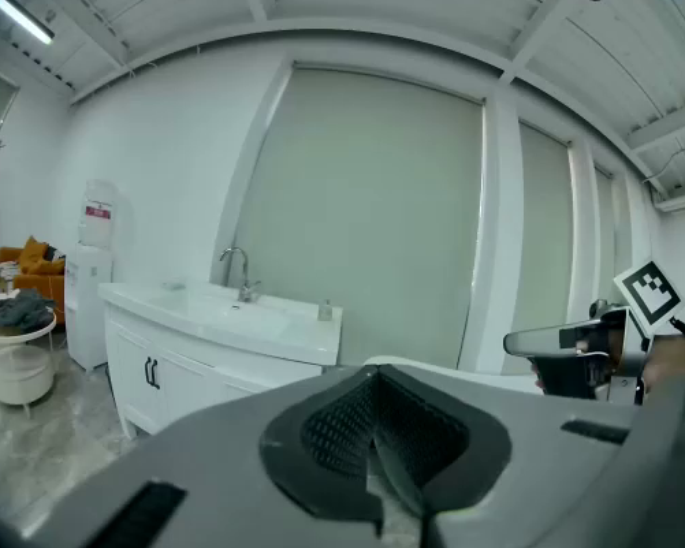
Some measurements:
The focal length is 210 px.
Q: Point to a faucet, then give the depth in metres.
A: (245,293), 1.017 metres
